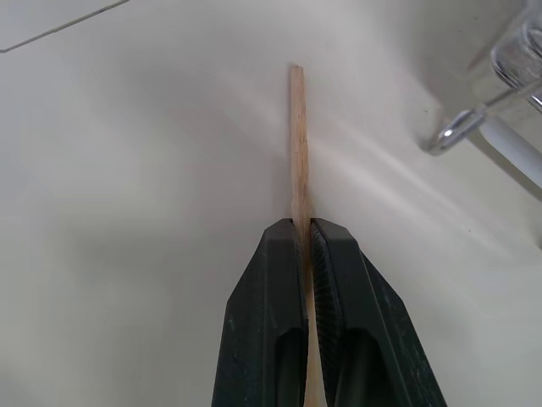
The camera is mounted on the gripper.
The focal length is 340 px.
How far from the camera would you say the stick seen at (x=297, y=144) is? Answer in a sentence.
The distance from the camera to the stick seen at (x=297, y=144) comes out to 4.1 in.

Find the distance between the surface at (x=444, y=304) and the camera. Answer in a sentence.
The camera sees the surface at (x=444, y=304) at a depth of 4.0 in.

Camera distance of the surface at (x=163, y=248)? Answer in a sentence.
From the viewpoint of this photo, the surface at (x=163, y=248) is 3.9 in away.

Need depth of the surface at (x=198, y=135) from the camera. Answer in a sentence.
The distance from the camera to the surface at (x=198, y=135) is 4.1 in.

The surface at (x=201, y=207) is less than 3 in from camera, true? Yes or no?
no

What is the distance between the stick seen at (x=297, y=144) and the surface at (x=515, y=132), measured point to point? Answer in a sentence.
A string stretched from the stick seen at (x=297, y=144) to the surface at (x=515, y=132) would measure 2.6 in.

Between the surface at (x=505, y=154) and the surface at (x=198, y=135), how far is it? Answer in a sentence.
A string stretched from the surface at (x=198, y=135) to the surface at (x=505, y=154) would measure 3.8 in.

